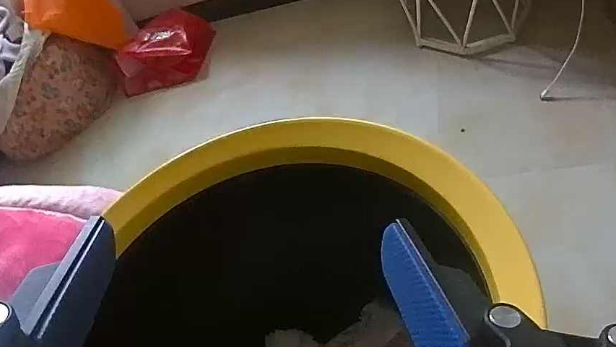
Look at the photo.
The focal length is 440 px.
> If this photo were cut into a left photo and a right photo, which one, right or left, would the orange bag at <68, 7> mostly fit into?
Left.
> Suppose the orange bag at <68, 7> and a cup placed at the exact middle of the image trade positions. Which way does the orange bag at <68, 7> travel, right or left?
Right.
